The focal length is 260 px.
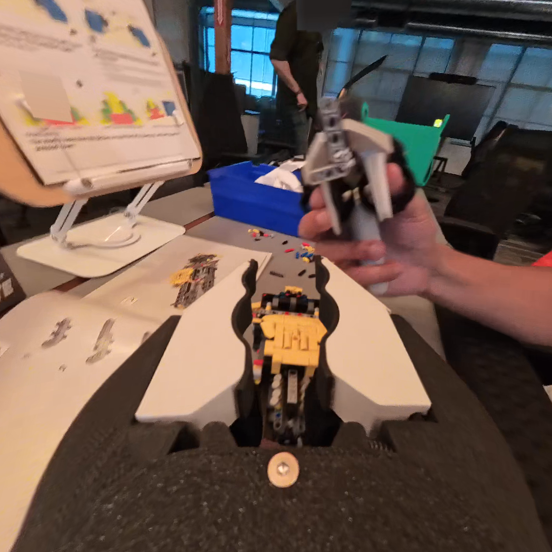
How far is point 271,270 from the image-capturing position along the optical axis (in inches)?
18.56

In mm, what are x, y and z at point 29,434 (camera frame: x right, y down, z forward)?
(-191, 124, 213)

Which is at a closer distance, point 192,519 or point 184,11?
point 192,519

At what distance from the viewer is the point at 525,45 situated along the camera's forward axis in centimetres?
466.8

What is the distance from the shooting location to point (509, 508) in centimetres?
4.4

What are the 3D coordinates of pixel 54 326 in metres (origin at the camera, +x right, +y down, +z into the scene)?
(-0.216, 0.050, 0.271)

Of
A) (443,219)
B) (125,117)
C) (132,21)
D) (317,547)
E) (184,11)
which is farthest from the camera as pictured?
(184,11)

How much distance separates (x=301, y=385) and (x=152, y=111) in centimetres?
47.0

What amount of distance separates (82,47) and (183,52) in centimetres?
617.2

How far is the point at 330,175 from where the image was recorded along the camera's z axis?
6.06 inches

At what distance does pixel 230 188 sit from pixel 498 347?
22.09 inches

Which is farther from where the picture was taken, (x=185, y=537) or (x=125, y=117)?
(x=125, y=117)

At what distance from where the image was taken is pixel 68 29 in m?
0.346

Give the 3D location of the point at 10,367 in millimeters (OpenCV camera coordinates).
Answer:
(-234, 82, 245)

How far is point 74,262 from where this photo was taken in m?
0.424

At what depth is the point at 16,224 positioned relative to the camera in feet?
6.159

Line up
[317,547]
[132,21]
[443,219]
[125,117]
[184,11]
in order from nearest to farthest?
[317,547]
[125,117]
[132,21]
[443,219]
[184,11]

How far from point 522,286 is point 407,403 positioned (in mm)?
328

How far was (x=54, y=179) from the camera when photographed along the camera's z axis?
0.315 meters

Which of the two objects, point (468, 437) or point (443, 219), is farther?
point (443, 219)

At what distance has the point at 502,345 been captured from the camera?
326mm

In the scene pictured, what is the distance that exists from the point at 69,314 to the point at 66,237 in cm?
27.0

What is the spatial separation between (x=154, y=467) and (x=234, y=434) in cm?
18.4
